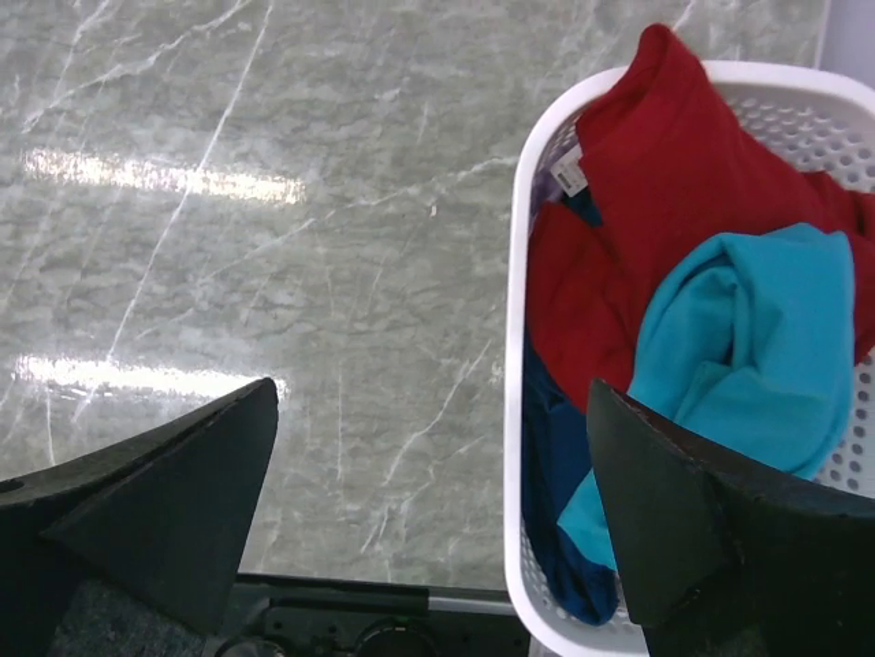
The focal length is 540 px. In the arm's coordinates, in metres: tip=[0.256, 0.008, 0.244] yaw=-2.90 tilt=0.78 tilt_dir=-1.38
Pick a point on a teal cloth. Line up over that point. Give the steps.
Teal cloth: at (745, 349)
Where the gripper would land: (429, 318)
Error right in the image ~ 0.144 m
Error up in the image ~ -0.002 m
Image right, in the arm's axes = (cos(yaw), sin(yaw)) = (cos(-2.90), sin(-2.90)) = (-0.971, -0.239)
Image up, in the arm's axes = (-sin(yaw), cos(yaw)) = (0.239, -0.971)
Move = error right * image right + error up * image up = 0.144 * (-0.971, -0.239) + (-0.002) * (0.239, -0.971) = (-0.140, -0.032) m
New position = tip + move = (0.256, 0.008) + (-0.140, -0.032) = (0.116, -0.024) m
Distance to move = sqrt((-0.140)**2 + (-0.032)**2) = 0.144 m
Lined up to begin with (within 0.02 m)? 0.144 >= 0.02, so no
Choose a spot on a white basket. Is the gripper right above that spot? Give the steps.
White basket: at (810, 115)
Where the gripper would land: (429, 318)
Error right in the image ~ 0.227 m
Error up in the image ~ 0.125 m
Image right, in the arm's axes = (cos(yaw), sin(yaw)) = (cos(-2.90), sin(-2.90)) = (-0.971, -0.239)
Image up, in the arm's axes = (-sin(yaw), cos(yaw)) = (0.239, -0.971)
Move = error right * image right + error up * image up = 0.227 * (-0.971, -0.239) + 0.125 * (0.239, -0.971) = (-0.191, -0.176) m
New position = tip + move = (0.256, 0.008) + (-0.191, -0.176) = (0.065, -0.168) m
Distance to move = sqrt((-0.191)**2 + (-0.176)**2) = 0.260 m
Lined up (within 0.02 m)? 0.260 >= 0.02, so no
